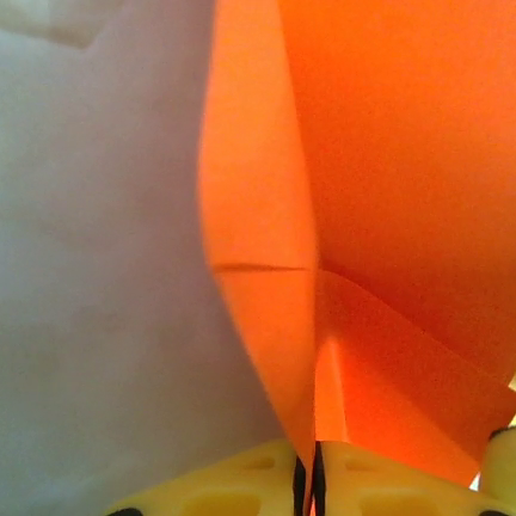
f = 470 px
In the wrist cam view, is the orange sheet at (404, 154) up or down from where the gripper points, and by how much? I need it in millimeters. Up: 57 millimeters.
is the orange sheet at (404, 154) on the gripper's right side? Yes.
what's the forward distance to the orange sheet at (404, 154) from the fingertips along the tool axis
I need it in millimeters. 15 millimeters.
